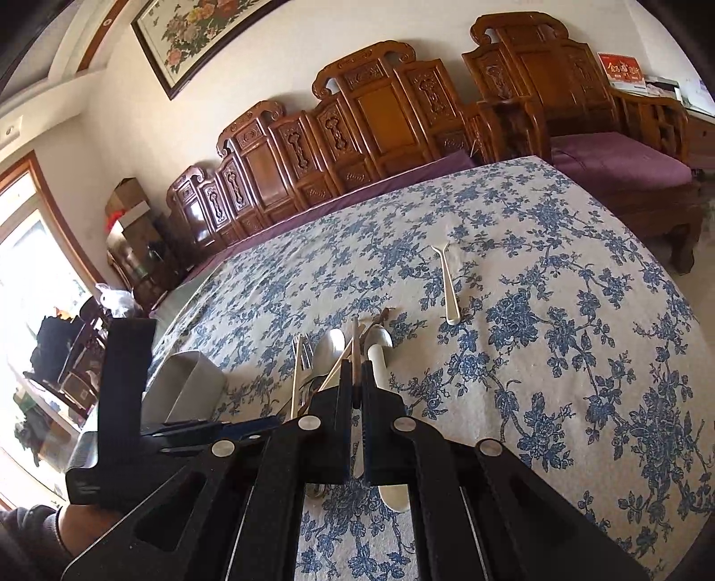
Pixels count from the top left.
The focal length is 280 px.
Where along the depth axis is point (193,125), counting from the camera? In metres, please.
1.270m

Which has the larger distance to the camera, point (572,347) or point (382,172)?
point (382,172)

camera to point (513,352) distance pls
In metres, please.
0.195m

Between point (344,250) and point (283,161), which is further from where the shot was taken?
point (283,161)

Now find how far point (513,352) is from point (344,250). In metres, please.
0.346m

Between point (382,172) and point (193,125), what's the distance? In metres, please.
1.290m

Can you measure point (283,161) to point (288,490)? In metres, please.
1.503m

